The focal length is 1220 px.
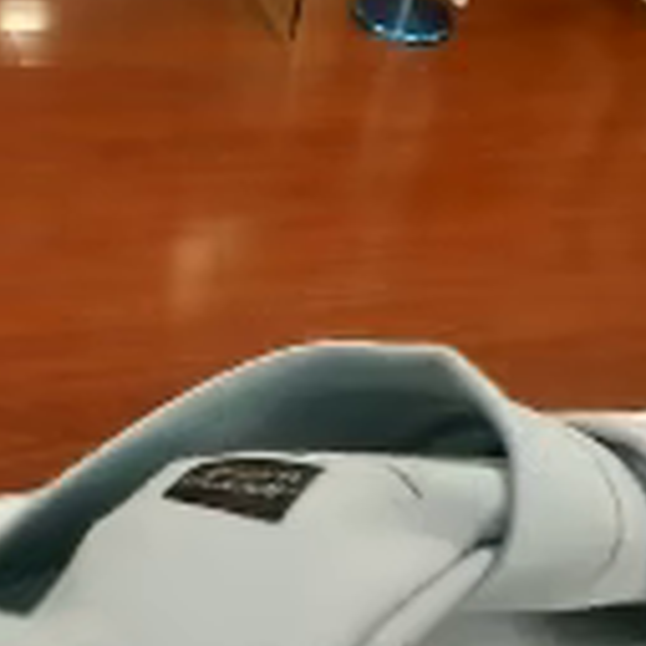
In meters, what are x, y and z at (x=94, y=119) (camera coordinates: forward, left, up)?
(2.129, 0.396, 0.352)

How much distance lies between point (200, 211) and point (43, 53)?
0.476m

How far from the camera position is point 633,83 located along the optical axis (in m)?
2.590

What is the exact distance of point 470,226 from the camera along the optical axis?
2.147 meters

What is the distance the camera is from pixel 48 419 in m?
1.667

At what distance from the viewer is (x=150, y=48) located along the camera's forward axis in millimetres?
2315

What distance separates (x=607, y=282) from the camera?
83.24 inches

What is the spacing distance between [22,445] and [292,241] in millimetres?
605

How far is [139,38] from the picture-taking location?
233.1 cm

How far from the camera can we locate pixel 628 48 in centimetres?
268.7

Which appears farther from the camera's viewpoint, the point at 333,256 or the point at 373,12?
the point at 373,12

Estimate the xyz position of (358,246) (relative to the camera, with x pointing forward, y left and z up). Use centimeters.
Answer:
(204.6, -5.8, 12.6)

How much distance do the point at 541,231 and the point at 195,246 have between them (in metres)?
0.623

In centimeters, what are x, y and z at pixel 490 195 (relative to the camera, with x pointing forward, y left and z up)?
(222.0, -29.8, 22.6)

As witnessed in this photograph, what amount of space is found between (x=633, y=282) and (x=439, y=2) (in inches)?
32.97

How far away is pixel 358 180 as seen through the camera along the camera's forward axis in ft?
7.125

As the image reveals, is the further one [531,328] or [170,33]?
[170,33]

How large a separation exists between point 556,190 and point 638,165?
0.214m

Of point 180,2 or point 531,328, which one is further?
point 180,2

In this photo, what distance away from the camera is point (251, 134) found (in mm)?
2199

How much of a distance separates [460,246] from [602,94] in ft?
2.098
